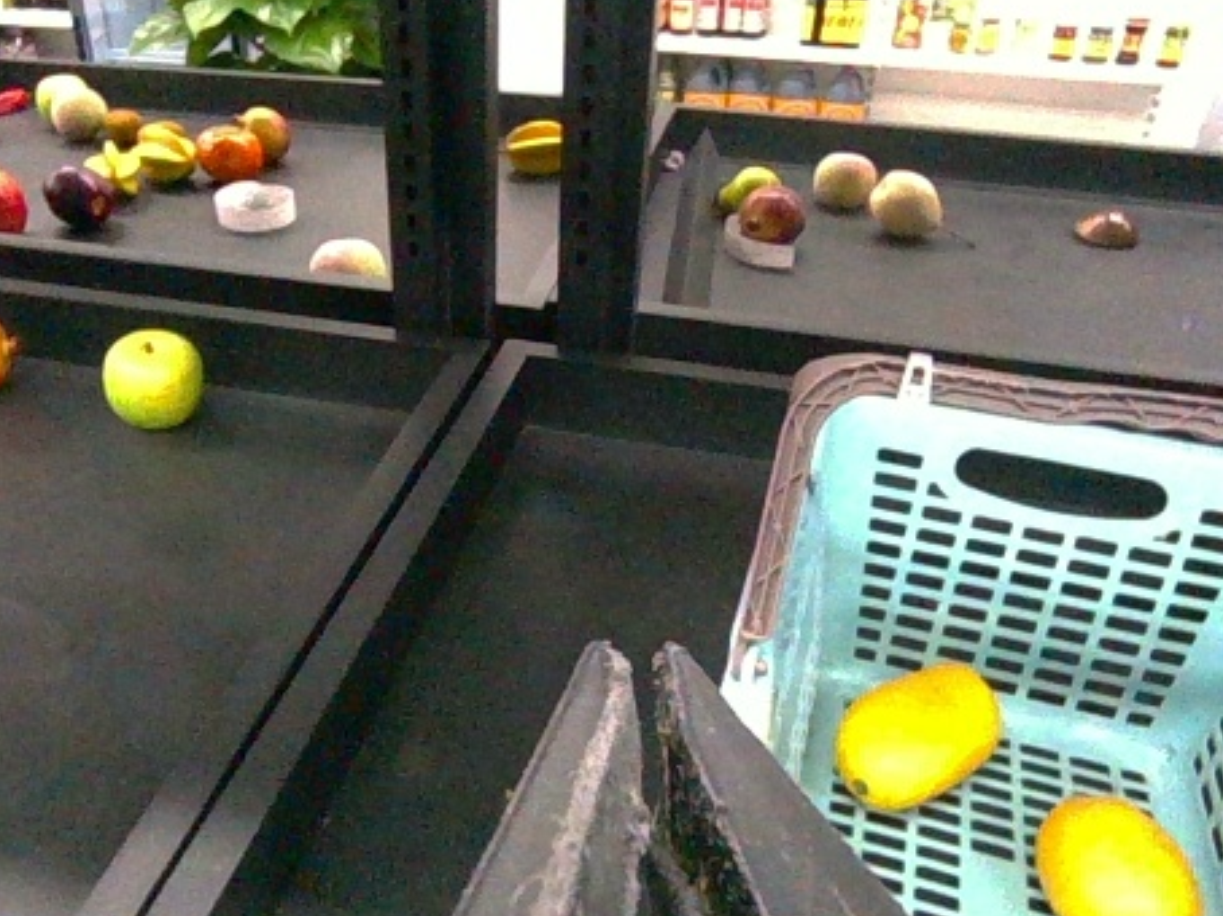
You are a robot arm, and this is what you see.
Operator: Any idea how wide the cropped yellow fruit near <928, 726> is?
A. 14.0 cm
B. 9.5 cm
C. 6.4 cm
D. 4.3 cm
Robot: C
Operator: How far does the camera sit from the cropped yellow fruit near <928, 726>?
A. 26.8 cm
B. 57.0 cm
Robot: B
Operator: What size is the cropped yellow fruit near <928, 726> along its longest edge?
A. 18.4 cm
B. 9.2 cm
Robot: B
